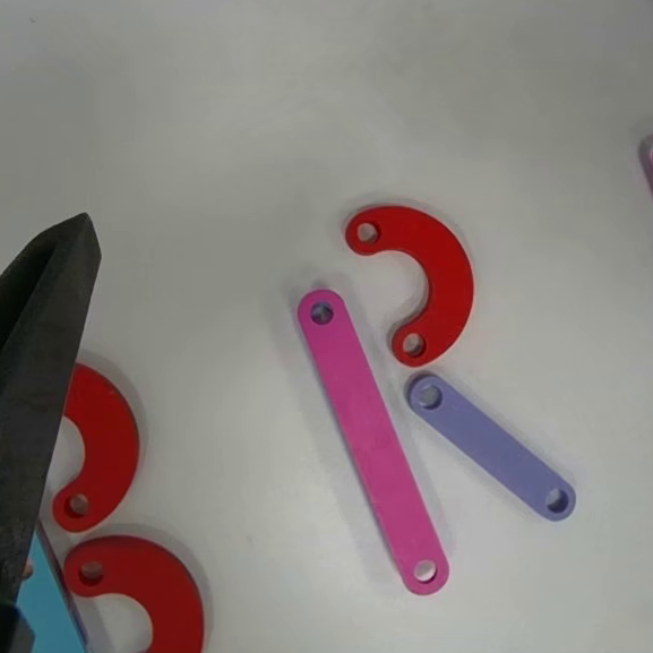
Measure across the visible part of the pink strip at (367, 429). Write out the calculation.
Physical span ≈ 13.1 cm
Endpoints: (313, 292), (432, 592)
Apparent span = √((432 − 313)² + (592 − 292)²) = 323 px
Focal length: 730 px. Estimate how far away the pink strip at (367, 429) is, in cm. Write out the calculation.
Distance = focal length × physical span ÷ apparent span = 730 × 13.1 ÷ 323 = 29.6 cm
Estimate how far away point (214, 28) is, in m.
0.31
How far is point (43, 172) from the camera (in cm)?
29.8
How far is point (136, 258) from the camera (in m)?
0.30
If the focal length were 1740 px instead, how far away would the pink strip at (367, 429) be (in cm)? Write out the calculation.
Distance = focal length × physical span ÷ apparent span = 1740 × 13.1 ÷ 323 = 70.6 cm
